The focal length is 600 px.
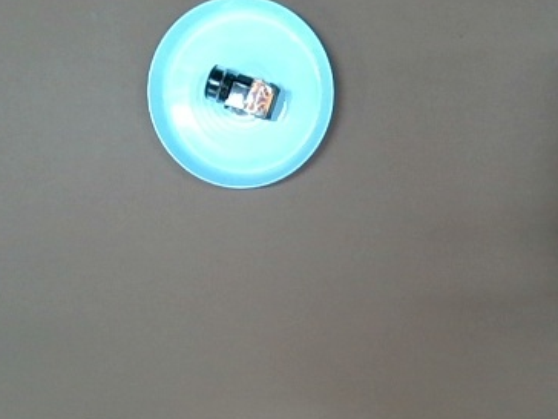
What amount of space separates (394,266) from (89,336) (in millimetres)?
341

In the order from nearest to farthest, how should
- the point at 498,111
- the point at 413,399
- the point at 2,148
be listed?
the point at 498,111
the point at 413,399
the point at 2,148

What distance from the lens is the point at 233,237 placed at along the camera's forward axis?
0.629 metres

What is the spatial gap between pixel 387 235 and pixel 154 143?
259mm

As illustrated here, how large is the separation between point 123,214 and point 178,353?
16.1 cm

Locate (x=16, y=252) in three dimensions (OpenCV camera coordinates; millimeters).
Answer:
(-283, 47, 667)

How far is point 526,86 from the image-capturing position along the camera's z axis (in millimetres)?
569

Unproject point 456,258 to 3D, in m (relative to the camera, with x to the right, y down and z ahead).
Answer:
(0.182, 0.050, 0.596)

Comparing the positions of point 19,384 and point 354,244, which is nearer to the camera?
point 354,244

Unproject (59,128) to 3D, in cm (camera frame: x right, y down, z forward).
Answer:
(-22.8, -8.4, 64.6)

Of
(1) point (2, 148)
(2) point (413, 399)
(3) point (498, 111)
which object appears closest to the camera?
(3) point (498, 111)

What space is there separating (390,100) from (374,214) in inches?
4.52

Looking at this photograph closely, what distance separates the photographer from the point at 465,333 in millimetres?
602

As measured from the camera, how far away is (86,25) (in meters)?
0.630

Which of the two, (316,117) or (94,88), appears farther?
(94,88)

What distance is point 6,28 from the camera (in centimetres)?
64.3

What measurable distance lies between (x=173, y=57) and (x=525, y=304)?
436mm

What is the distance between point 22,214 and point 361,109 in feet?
1.239

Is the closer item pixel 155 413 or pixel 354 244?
pixel 354 244

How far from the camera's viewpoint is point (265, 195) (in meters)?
0.620

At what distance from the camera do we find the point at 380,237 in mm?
606

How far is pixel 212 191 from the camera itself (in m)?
0.628

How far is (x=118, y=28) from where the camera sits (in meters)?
0.625
